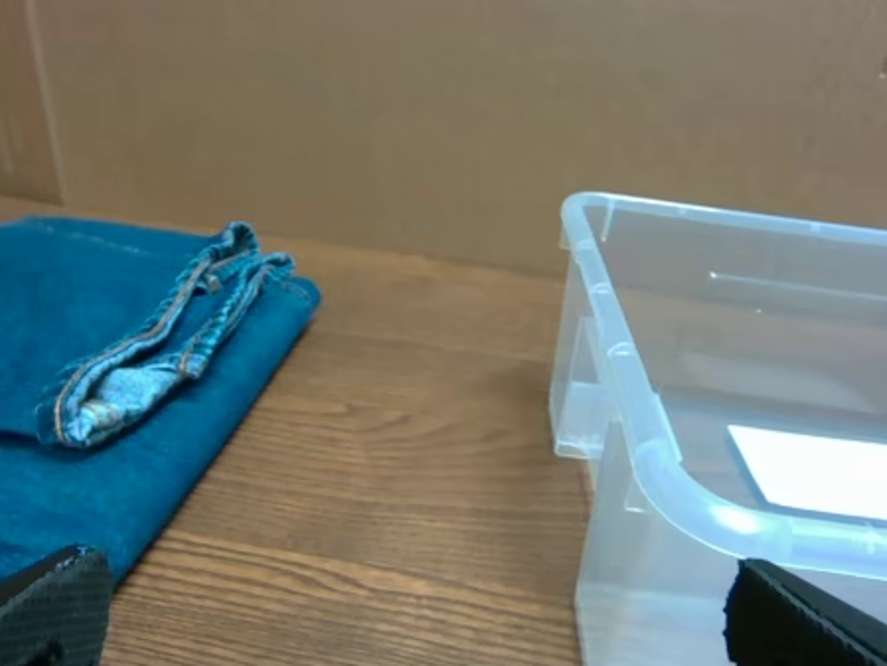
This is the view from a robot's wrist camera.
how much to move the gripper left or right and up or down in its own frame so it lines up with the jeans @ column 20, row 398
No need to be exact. Left 18 centimetres, down 7 centimetres.
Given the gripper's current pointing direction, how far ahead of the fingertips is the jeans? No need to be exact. Approximately 19 centimetres.
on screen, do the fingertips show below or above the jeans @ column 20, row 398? Below.
